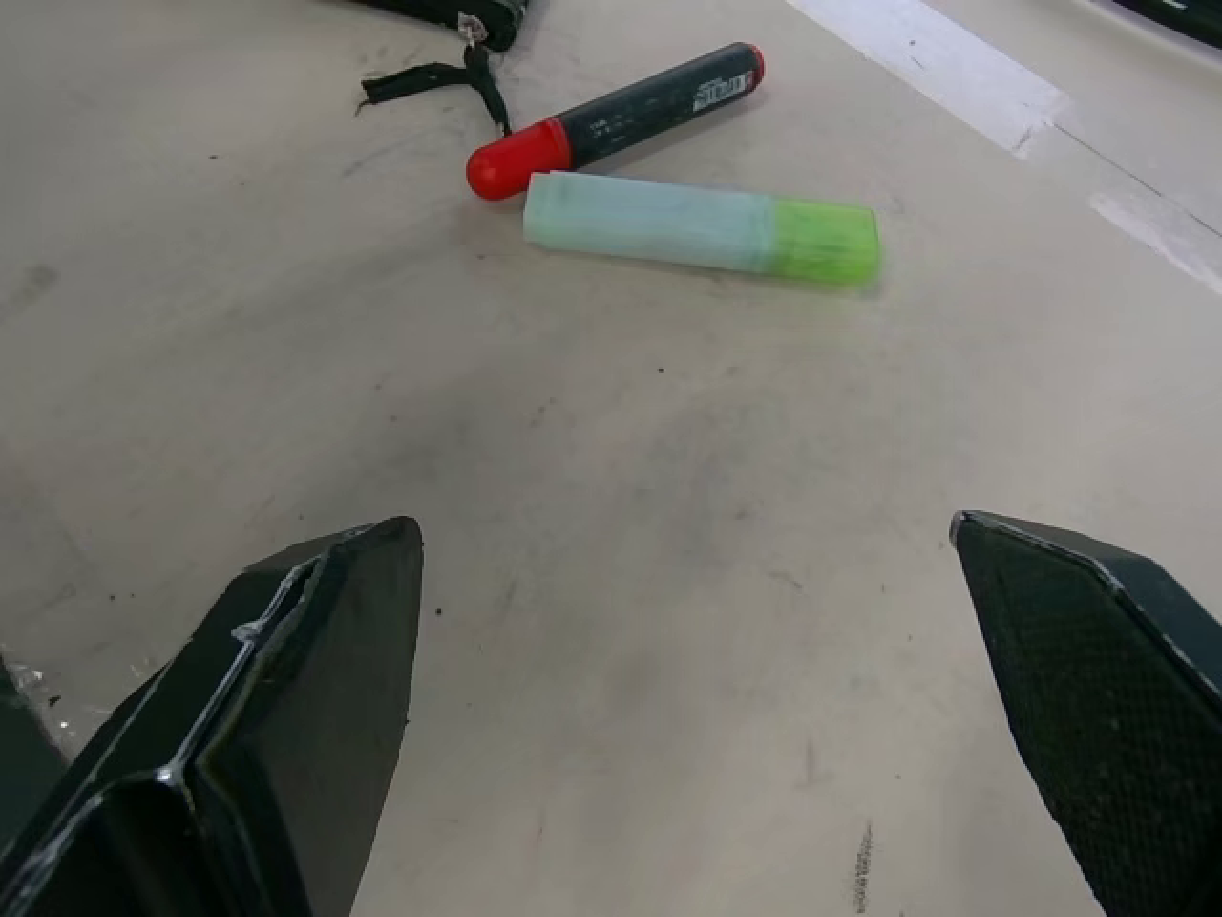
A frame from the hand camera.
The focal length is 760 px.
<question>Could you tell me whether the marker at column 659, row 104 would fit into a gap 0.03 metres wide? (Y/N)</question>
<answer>Y</answer>
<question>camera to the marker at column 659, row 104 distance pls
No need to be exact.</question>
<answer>From the look of it, the marker at column 659, row 104 is 0.23 metres from the camera.</answer>
